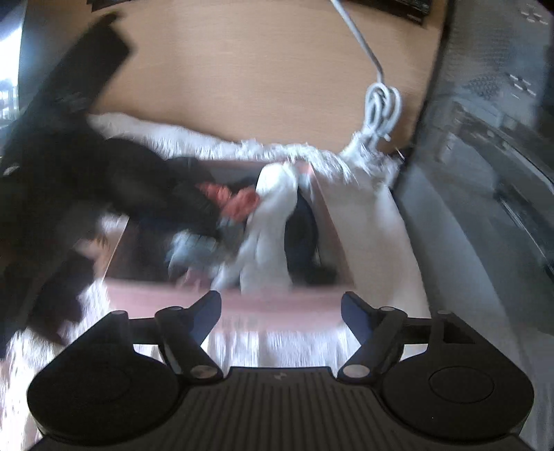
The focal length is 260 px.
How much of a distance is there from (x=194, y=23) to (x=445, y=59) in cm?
33.5

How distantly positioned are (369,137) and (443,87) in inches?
5.13

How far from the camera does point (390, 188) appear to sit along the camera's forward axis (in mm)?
342

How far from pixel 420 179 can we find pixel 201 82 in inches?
12.78

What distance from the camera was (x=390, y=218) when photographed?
29.4 cm

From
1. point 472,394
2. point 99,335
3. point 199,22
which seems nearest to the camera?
point 472,394

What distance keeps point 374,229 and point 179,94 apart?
12.50 inches

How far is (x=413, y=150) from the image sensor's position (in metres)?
0.321

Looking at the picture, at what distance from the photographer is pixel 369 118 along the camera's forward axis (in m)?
0.309

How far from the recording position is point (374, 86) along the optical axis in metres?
0.286

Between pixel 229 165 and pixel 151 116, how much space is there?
167 millimetres

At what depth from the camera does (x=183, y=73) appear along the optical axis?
285mm

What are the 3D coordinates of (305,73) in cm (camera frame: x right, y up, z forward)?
(3.1, 21.5, 28.7)

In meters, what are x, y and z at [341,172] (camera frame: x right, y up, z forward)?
(0.078, 0.084, 0.322)

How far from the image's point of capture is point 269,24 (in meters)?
0.243

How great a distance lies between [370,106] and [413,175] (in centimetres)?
11.0

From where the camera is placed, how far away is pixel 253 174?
30.5 centimetres

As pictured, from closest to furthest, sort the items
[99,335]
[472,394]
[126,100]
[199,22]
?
1. [472,394]
2. [99,335]
3. [199,22]
4. [126,100]

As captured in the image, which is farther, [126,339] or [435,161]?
[435,161]

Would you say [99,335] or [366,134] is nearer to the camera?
[99,335]

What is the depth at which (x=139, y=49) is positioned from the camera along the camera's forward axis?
25.3cm

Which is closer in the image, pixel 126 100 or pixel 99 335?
pixel 99 335

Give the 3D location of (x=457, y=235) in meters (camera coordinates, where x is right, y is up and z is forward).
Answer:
(0.200, 0.003, 0.244)
